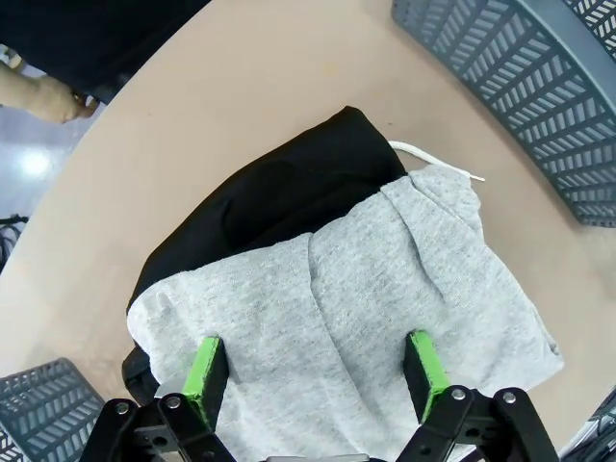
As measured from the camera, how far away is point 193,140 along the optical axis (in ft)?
0.887

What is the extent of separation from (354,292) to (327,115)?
179 millimetres

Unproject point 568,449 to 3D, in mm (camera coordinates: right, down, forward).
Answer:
(298, 248, 256)

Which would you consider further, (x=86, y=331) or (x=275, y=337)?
(x=86, y=331)

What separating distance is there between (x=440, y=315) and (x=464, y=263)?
0.074 feet

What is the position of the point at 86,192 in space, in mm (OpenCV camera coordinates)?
(-205, -37, 275)

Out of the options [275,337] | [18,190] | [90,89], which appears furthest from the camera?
[18,190]

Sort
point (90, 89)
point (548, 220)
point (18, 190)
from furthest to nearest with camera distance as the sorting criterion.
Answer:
point (18, 190), point (90, 89), point (548, 220)

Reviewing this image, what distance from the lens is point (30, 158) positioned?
1.208m

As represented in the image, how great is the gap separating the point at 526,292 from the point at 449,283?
19.6 centimetres

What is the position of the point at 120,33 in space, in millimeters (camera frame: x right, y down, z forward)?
(-208, -221, 302)

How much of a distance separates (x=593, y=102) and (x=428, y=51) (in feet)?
0.509

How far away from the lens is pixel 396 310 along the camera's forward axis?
128 millimetres

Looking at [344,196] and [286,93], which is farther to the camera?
[286,93]

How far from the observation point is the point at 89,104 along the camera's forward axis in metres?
0.423

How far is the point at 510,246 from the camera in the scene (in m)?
0.260

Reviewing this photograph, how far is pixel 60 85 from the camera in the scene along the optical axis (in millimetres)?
358

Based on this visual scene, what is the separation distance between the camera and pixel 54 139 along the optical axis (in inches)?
47.25

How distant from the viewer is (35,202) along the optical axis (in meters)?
1.206

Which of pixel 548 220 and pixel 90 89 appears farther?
pixel 90 89

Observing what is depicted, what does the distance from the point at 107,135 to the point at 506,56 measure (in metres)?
0.332

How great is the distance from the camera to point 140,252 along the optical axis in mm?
273

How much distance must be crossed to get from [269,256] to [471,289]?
0.266 feet
